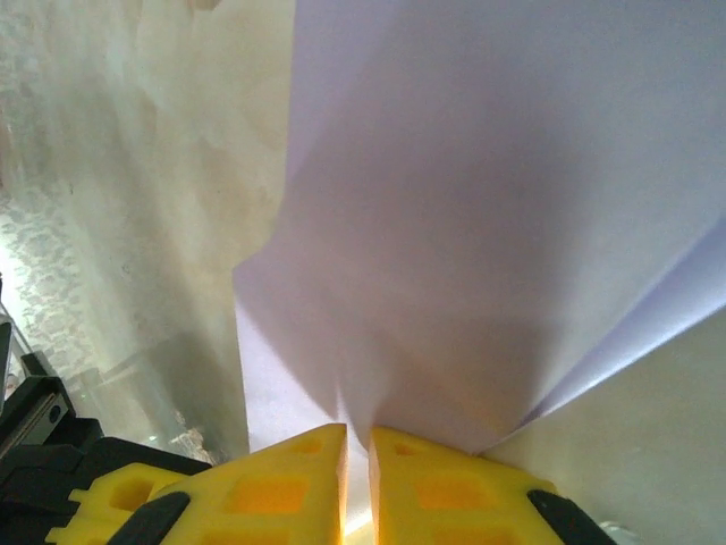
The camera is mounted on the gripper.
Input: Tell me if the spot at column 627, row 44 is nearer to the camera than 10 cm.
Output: Yes
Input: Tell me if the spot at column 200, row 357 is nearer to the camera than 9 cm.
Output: No
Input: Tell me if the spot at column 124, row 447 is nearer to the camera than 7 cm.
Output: No
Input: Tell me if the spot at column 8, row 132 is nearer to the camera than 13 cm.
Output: No
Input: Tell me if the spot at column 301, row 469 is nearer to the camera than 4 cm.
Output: No
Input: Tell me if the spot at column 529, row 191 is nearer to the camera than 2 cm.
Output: No
